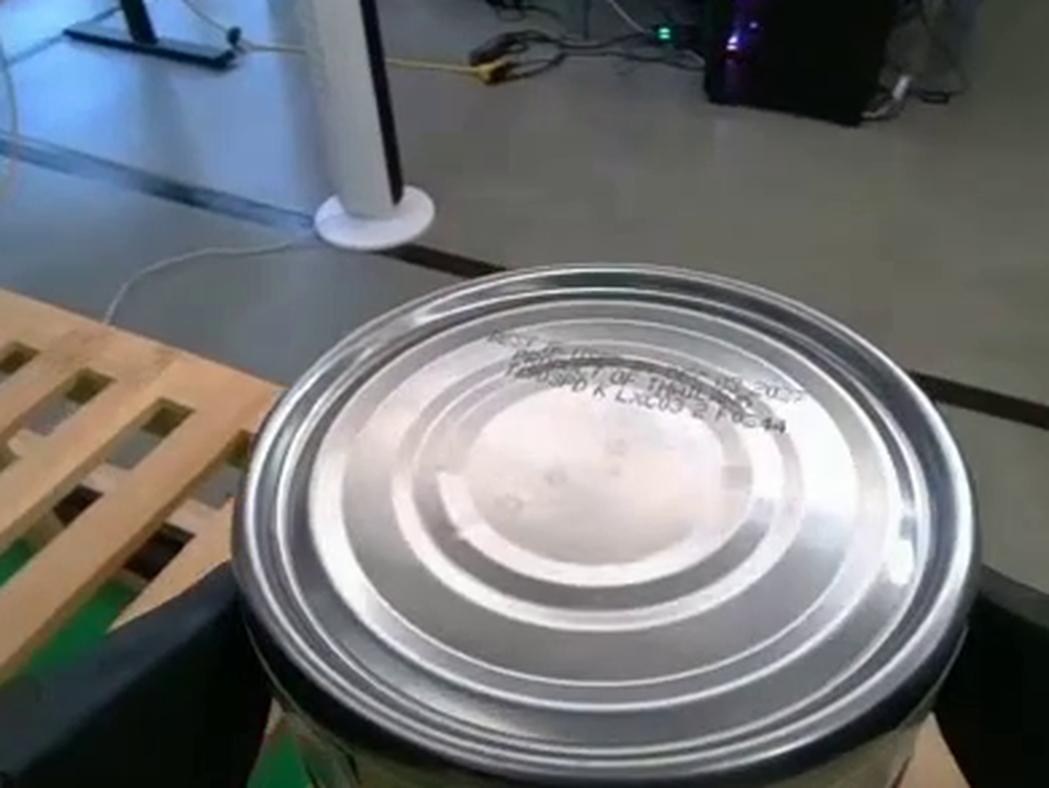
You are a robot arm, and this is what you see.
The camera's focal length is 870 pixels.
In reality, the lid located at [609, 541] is 7.5 centimetres wide.
